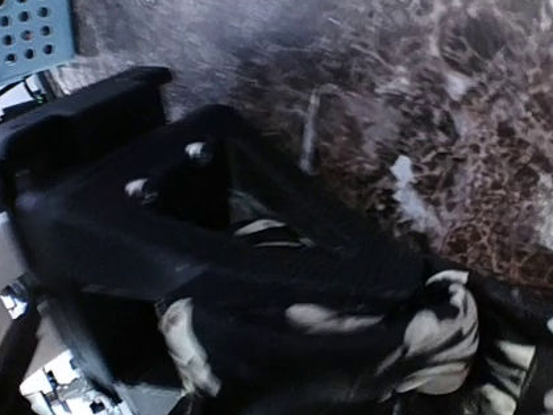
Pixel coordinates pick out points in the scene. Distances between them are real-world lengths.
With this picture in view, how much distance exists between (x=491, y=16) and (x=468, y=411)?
8.6 cm

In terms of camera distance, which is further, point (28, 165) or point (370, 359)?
point (28, 165)

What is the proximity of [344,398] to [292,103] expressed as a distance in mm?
78

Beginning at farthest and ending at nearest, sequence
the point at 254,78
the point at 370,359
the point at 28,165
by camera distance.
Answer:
1. the point at 254,78
2. the point at 28,165
3. the point at 370,359

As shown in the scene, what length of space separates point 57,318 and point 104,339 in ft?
0.051

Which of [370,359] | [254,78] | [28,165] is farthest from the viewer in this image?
[254,78]

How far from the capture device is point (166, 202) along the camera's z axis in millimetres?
109

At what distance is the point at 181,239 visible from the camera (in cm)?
9.1

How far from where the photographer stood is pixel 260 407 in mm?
83

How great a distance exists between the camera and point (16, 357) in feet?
0.323

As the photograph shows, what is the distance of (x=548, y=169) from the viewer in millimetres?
68

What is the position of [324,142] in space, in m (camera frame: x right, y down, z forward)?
(0.013, -0.017, 0.117)

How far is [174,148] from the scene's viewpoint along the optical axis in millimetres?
116

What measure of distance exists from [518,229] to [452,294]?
19mm

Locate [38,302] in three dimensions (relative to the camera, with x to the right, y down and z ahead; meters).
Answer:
(-0.069, 0.028, 0.116)

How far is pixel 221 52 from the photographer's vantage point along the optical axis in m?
0.144

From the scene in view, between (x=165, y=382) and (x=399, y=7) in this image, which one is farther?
(x=165, y=382)

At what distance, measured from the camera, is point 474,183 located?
83 millimetres

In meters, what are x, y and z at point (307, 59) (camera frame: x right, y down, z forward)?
(0.008, -0.038, 0.111)

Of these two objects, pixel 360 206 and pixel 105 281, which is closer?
pixel 105 281

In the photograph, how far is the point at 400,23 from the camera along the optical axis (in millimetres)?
84

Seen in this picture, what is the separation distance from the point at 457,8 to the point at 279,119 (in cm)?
6.7
